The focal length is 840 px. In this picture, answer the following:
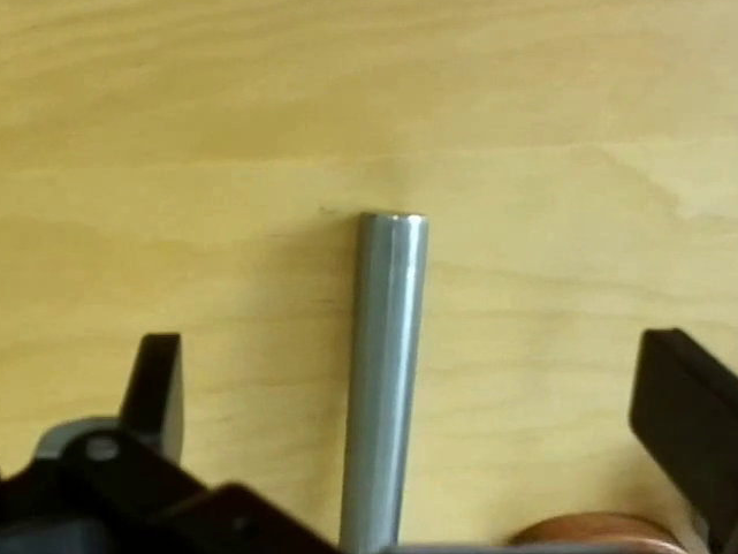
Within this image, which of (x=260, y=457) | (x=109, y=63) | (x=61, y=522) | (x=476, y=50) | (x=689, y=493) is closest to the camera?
(x=61, y=522)

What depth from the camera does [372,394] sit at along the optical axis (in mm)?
278

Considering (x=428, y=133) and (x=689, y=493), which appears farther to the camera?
(x=428, y=133)

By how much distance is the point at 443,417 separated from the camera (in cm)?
30.5

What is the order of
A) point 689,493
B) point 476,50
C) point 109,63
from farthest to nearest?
point 476,50 > point 109,63 > point 689,493

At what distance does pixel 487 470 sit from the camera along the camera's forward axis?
12.34 inches

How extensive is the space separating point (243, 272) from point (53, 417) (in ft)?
0.269

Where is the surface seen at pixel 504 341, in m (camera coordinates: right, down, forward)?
(0.046, 0.022, 0.301)

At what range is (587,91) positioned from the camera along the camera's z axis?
0.928 feet

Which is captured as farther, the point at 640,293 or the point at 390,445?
the point at 640,293

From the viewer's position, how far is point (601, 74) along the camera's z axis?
28.2 cm

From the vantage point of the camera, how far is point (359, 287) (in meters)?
0.276

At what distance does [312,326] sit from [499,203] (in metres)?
0.074

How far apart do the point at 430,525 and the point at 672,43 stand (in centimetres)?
18.4

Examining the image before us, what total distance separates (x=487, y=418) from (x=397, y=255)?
0.077 meters

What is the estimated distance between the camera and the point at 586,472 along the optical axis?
32.1 centimetres

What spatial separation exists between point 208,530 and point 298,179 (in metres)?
0.191

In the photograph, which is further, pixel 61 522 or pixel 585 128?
pixel 585 128

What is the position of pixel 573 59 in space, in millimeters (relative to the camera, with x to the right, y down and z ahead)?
(64, -70, 279)

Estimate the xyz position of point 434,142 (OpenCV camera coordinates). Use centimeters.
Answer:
(2.0, -4.4, 27.7)

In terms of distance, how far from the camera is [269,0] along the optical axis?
25.5 centimetres

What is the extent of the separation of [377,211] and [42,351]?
120 mm

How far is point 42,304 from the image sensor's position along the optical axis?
0.872ft
